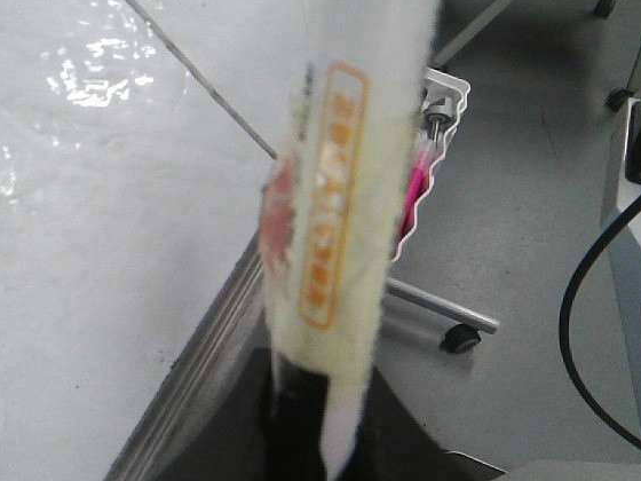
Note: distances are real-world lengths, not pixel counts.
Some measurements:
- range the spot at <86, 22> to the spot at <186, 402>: 4.9 inches.
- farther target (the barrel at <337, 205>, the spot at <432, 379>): The spot at <432, 379>.
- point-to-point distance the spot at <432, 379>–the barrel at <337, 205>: 45.9 inches.
